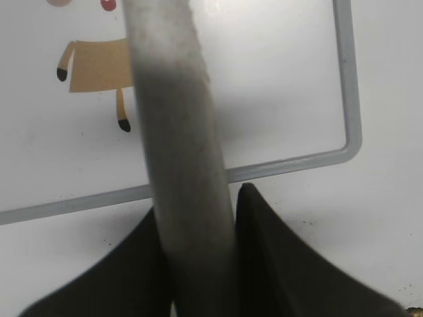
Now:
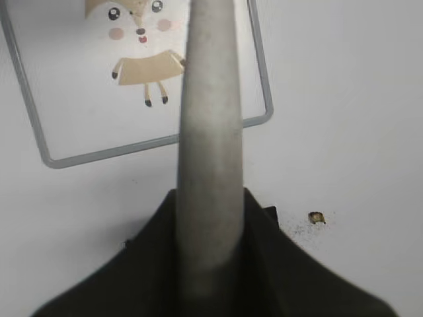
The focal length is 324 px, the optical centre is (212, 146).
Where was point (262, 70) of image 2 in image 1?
[349, 62]
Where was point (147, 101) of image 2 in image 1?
[121, 121]
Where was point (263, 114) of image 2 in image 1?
[341, 147]
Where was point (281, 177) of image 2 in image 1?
[366, 252]
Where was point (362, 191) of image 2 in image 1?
out of view
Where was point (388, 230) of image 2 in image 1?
out of view
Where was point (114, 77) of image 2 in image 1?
[62, 78]
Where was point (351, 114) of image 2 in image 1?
out of view
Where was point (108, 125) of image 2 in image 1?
[58, 162]
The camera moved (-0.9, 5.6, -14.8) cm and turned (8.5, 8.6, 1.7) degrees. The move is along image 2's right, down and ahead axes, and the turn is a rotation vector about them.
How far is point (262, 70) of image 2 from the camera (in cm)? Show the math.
In image 1: (349, 62)
Lens distortion: small
Corrected for the turn = (349, 62) rotated by (-8.5, -8.6, -1.7) degrees = (290, 112)
Parallax in y = 112 − 70 = 42 px
Pixels from centre = 112 − 146 = -34 px
Depth = (focal length × move down − pixels from centre × move ahead) / parallax = (324 × 5.6 − (-34) × (-14.8)) / 42 = (1814.4 − 503.2) / 42 = 1311.2 / 42 = 31.2 cm
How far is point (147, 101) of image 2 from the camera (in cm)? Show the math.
In image 1: (121, 121)
Lens distortion: small
Corrected for the turn = (121, 121) rotated by (-8.5, -8.6, -1.7) degrees = (66, 173)
Parallax in x = 66 − 147 = -81 px
Pixels from centre = 66 − 212 = -146 px
Depth = (focal length × move right − pixels from centre × move ahead) / parallax = (324 × (-0.9) − (-146) × (-14.8)) / (-81) = (-291.6 − 2160.8) / (-81) = -2452.4 / (-81) = 30.3 cm
